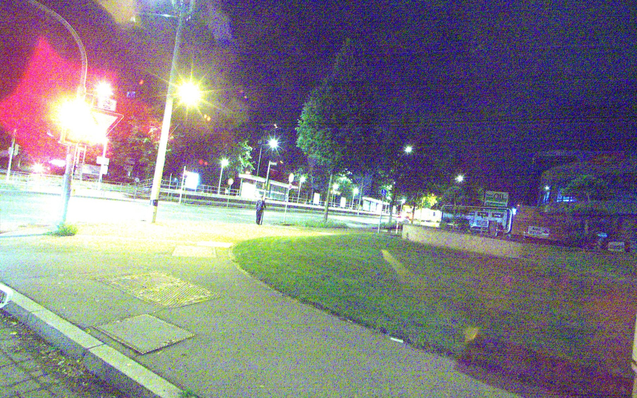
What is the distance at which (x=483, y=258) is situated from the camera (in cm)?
659

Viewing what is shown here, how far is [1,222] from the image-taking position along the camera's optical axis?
961 cm

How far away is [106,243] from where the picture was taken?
7.68 m

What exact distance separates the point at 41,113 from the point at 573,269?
5592 cm

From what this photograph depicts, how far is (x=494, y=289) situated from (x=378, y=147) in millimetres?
19475

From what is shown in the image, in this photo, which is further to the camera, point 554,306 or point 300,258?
point 300,258

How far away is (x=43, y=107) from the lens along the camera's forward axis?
4655 centimetres

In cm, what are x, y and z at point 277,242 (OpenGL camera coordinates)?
(-122, -98, -949)

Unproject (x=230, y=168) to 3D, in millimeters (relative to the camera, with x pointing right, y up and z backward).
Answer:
(-15689, 6549, -57129)

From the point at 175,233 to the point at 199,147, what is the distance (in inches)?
2226

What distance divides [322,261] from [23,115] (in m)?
51.1

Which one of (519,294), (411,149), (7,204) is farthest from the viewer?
(411,149)

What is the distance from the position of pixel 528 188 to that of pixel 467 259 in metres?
60.4

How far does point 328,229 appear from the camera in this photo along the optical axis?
69.7ft

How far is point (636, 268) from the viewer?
7954mm

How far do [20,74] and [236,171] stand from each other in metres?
31.0

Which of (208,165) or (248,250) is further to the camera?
(208,165)

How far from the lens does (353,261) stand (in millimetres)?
6570

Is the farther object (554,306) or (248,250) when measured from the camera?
(248,250)

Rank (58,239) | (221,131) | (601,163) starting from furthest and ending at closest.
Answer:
(221,131), (601,163), (58,239)

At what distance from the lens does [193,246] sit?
8512 millimetres

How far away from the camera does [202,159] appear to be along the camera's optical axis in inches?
2491

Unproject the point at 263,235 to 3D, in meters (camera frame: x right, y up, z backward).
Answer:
(-2.24, -1.06, -13.05)
